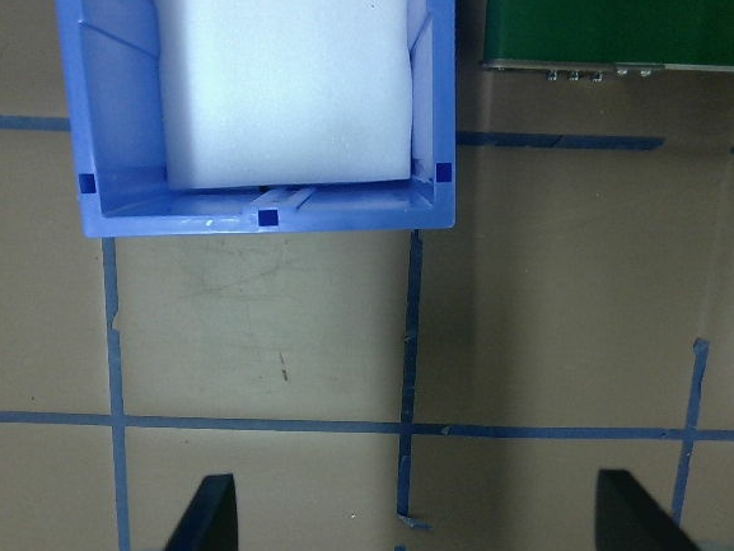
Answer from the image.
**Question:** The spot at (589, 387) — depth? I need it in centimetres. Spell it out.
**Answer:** Forty-nine centimetres.

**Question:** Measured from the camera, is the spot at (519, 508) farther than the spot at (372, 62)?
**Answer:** Yes.

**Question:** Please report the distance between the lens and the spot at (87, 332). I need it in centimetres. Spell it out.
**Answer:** Forty-eight centimetres.

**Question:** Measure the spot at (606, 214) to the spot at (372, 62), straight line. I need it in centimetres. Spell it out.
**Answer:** Twenty-one centimetres.

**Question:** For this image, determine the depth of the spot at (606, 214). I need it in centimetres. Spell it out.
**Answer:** Forty-six centimetres.

